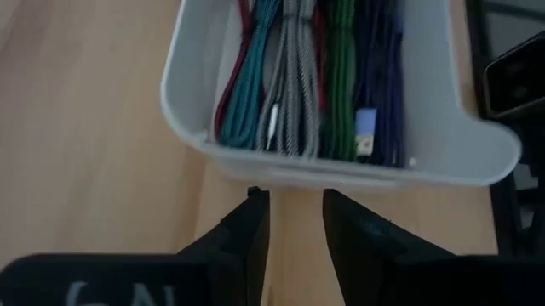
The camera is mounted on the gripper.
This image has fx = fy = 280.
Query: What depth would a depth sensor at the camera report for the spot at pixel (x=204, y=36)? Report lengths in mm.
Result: Around 205 mm.
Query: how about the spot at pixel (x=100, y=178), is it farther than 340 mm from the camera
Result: No.
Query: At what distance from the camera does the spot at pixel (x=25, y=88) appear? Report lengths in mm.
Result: Around 177 mm.
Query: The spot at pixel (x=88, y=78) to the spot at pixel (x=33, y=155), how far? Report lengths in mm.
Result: Around 59 mm.
